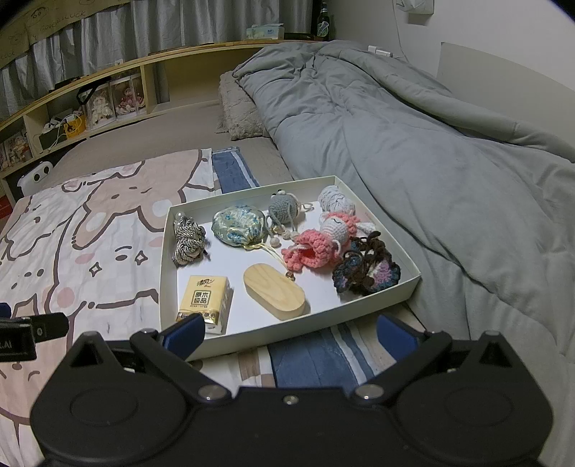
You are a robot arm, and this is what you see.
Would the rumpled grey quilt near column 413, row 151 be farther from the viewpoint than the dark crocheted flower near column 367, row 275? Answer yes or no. yes
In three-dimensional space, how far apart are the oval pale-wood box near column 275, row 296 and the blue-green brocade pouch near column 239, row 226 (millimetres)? 143 mm
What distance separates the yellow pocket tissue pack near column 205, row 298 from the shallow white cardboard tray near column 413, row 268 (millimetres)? 269 mm
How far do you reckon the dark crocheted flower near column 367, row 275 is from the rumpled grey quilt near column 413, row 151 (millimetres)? 240 mm
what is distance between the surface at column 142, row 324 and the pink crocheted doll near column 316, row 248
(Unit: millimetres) 262 mm
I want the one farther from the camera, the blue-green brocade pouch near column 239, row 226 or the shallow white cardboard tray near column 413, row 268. the blue-green brocade pouch
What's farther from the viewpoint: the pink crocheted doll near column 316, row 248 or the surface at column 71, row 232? the surface at column 71, row 232
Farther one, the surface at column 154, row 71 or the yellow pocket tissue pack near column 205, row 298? the surface at column 154, row 71
